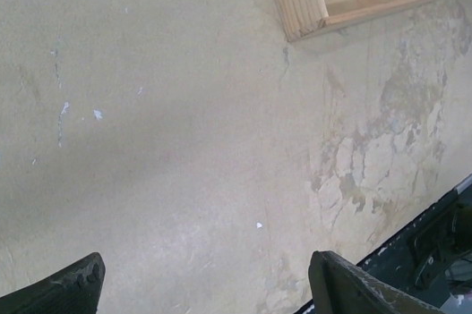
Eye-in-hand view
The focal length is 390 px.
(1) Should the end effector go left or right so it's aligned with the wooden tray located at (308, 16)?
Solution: Right.
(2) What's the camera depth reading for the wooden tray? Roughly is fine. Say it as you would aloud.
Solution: Three hundred thirty-three millimetres.
